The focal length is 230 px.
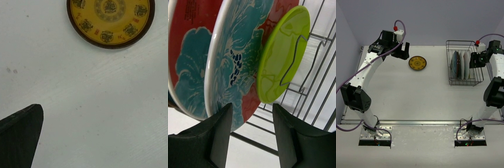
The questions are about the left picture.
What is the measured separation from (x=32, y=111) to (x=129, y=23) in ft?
1.003

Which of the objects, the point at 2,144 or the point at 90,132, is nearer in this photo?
the point at 2,144

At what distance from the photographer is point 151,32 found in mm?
405

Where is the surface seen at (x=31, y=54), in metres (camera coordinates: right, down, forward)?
(-0.088, -0.051, 0.413)

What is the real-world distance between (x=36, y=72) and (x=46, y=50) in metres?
0.041

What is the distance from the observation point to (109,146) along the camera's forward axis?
406mm

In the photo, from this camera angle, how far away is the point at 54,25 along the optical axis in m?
0.412

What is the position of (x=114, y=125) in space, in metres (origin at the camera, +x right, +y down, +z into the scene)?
(0.054, 0.074, 0.406)

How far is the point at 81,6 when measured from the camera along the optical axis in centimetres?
39.8

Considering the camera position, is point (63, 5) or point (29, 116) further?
point (63, 5)

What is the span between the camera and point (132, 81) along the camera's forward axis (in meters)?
0.406

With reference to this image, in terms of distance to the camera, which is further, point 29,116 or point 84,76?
point 84,76

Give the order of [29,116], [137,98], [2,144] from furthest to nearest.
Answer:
[137,98], [29,116], [2,144]

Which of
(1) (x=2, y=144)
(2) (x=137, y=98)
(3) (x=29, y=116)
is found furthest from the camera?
(2) (x=137, y=98)

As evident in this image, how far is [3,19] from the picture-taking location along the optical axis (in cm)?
41.6

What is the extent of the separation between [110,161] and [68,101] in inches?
5.05

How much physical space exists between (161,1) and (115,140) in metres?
0.266

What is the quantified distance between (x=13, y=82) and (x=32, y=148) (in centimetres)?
29.2

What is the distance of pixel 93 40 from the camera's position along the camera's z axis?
0.394m

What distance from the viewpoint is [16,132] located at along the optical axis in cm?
11.7

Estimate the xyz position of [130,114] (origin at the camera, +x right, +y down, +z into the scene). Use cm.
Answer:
(8.4, 5.5, 40.5)

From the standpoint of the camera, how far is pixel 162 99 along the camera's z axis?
403 millimetres

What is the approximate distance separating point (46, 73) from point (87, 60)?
0.073 meters
